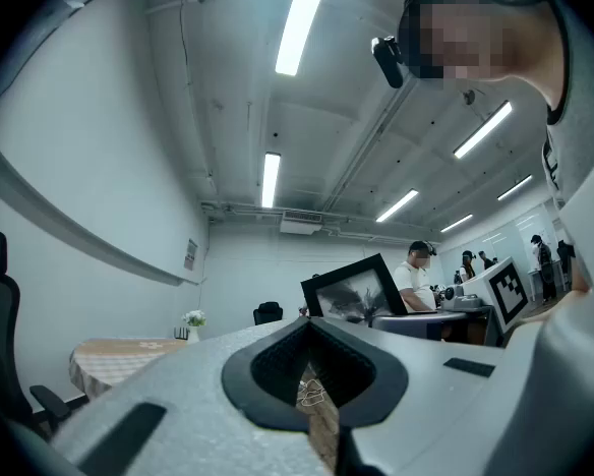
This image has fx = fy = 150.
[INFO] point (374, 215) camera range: 15 ft
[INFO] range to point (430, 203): 13 ft
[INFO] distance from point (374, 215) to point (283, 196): 10 ft
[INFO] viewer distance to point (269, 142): 8 ft
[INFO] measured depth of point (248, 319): 10 ft
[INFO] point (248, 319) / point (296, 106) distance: 14 ft
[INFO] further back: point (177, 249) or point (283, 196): point (283, 196)
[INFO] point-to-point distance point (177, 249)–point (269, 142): 8 ft
